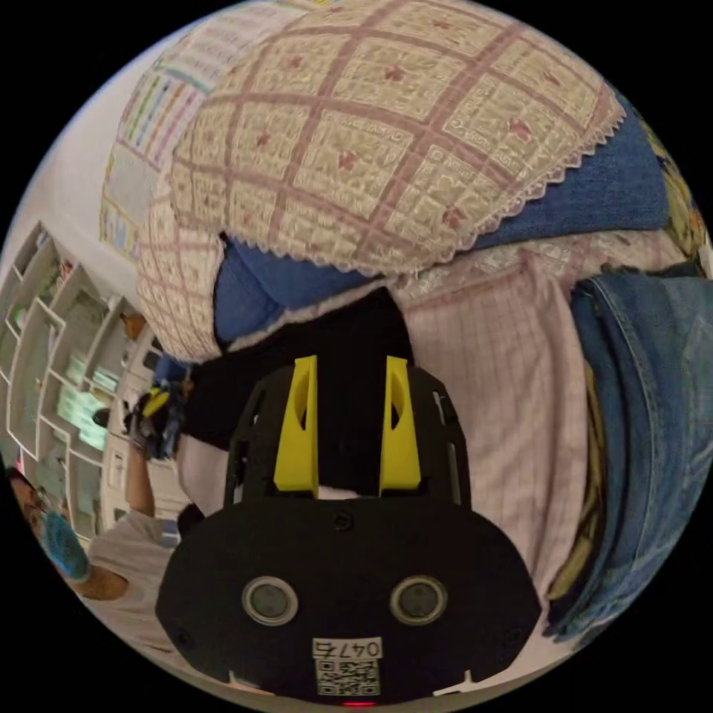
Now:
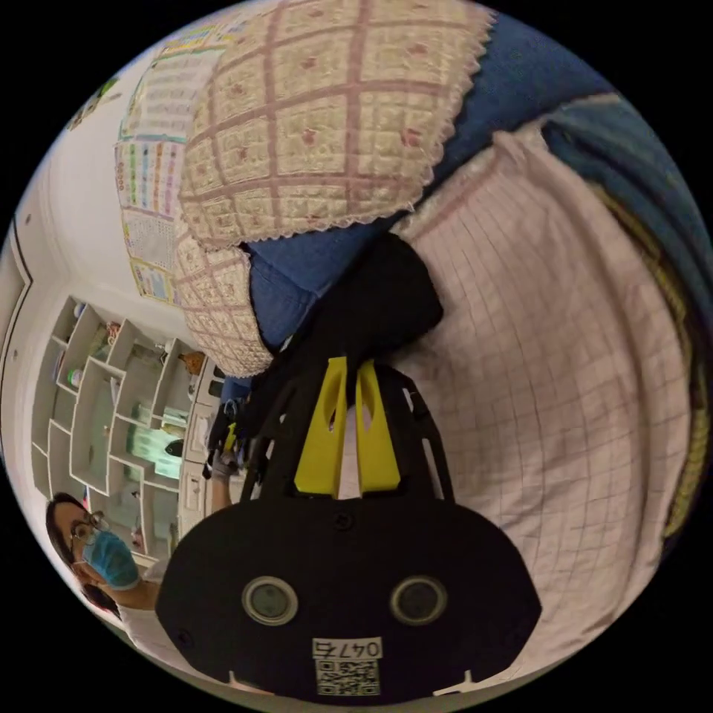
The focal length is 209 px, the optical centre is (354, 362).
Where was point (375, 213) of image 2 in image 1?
[379, 268]
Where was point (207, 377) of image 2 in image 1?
[144, 346]
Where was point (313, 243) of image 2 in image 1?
[302, 270]
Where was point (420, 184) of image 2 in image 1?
[434, 259]
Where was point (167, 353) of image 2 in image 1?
[109, 310]
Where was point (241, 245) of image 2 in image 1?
[220, 234]
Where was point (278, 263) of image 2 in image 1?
[255, 269]
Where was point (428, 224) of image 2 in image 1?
[425, 301]
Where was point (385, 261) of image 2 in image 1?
[373, 322]
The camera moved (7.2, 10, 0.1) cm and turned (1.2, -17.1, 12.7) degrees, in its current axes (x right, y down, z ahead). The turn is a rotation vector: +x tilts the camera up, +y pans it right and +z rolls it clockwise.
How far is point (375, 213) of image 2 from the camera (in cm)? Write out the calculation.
Same point in image 1: (379, 268)
Lens distortion: too large to triangulate
Estimated depth ≈ 34.1 cm
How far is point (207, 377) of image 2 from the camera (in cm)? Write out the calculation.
Same point in image 1: (144, 346)
Lens distortion: too large to triangulate
Estimated depth ≈ 175.6 cm
